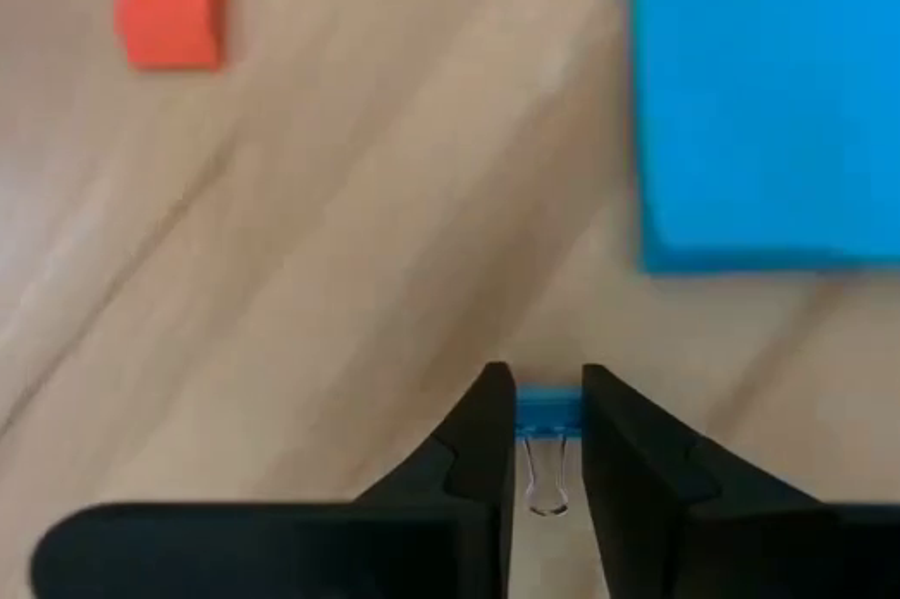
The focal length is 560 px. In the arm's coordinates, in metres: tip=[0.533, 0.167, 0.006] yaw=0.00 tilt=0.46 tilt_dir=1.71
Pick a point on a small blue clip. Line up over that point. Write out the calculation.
Small blue clip: pixel (537, 403)
Spot straight below the gripper: (541, 386)
Error right in the image ≈ -0.001 m
Error up in the image ≈ -0.003 m
Image right, in the arm's axes = (cos(yaw), sin(yaw)) = (cos(0.00), sin(0.00)) = (1.000, 0.000)
Image up, in the arm's axes = (-sin(yaw), cos(yaw)) = (0.000, 1.000)
Move = error right × image right + error up × image up = -0.001 × (1.000, 0.000) + (-0.003) × (0.000, 1.000) = (-0.001, -0.003) m
Target = tip + move = (0.533, 0.167) + (-0.001, -0.003) = (0.532, 0.164) m
Length of the move = √((-0.001)² + (-0.003)²) = 0.003 m
Already lined up (within 0.02 m)? 0.003 < 0.02, so yes
